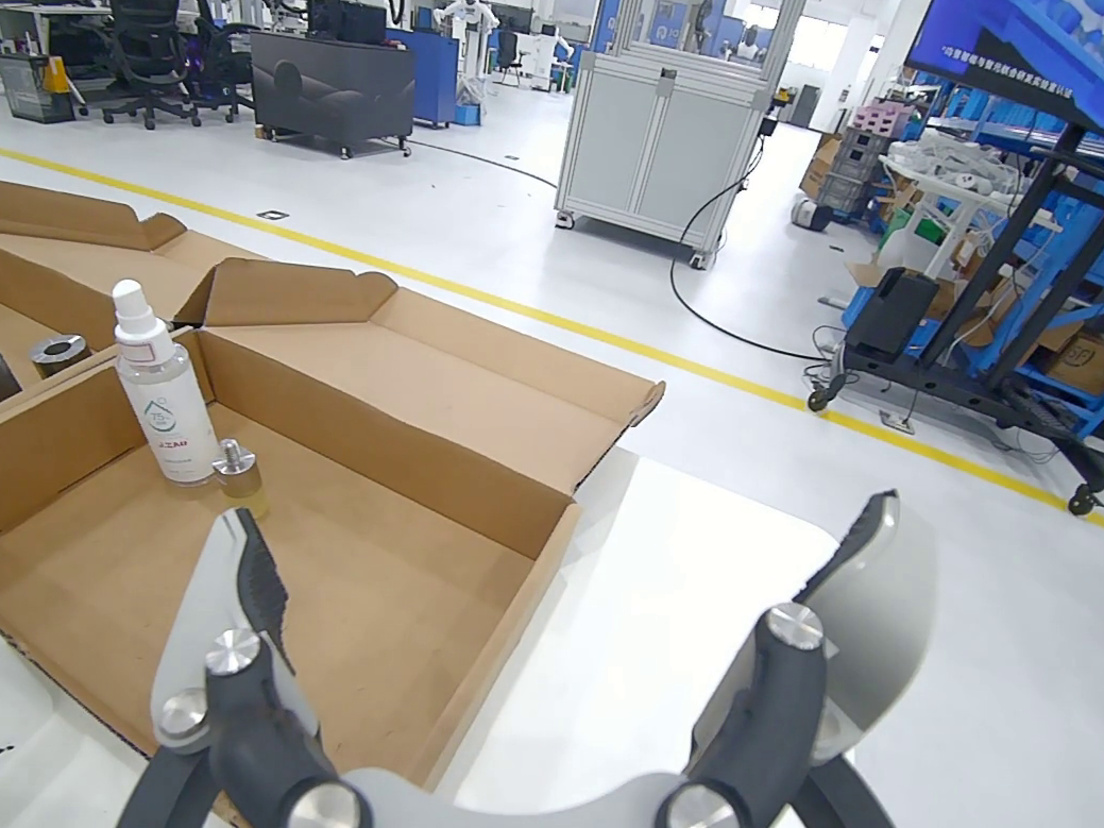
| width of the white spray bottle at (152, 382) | 4.0 cm. |
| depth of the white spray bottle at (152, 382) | 30.0 cm. |
